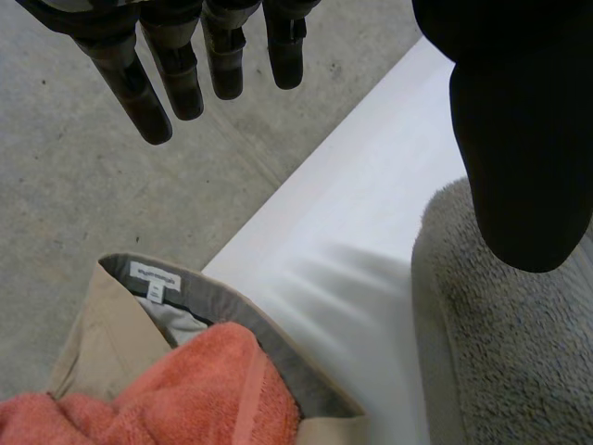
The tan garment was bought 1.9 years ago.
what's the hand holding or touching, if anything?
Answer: doesn't look to be holding anything
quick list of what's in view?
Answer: A black robot hand, two towels, a pair of tan pants or shorts, a white surface and a concrete floor.
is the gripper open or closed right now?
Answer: open, fingers spread from thumb
Could you work out the distance between the point at [274, 115] and the orange towel at pixel [168, 389]? No need to be exact. Tell me briefly.
Answer: Roughly 445 millimetres.
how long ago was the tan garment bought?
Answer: The tan garment was bought 1.9 years ago.
